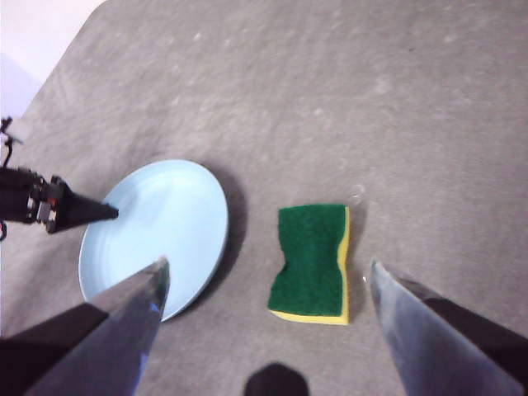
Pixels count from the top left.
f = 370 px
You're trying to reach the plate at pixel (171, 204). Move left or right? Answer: The plate at pixel (171, 204) lies to the gripper's left.
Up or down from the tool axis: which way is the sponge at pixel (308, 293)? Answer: To aim directly at the sponge at pixel (308, 293), the end effector must shift, in its own frame, down.
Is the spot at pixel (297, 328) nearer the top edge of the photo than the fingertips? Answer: No.
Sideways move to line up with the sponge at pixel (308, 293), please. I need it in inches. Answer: The left/right displacement of the sponge at pixel (308, 293) relative to the tool tip is 1.3 inches to the right.
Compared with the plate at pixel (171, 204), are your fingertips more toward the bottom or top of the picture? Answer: The fingertips are closer to the bottom edge than the plate at pixel (171, 204).
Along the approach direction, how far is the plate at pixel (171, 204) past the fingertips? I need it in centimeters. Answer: Along the tool axis, the plate at pixel (171, 204) sits beyond the tool tip by 32.5 centimeters.
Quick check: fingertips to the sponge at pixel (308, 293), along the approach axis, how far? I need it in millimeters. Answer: Moving straight along its axis, the tool tip reaches the level of the sponge at pixel (308, 293) after 147 millimeters.
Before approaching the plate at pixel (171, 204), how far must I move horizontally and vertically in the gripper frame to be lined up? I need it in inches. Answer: The alignment correction needed for the plate at pixel (171, 204) in the gripper's own frame is 5.0 inches to the left and 4.3 inches down.
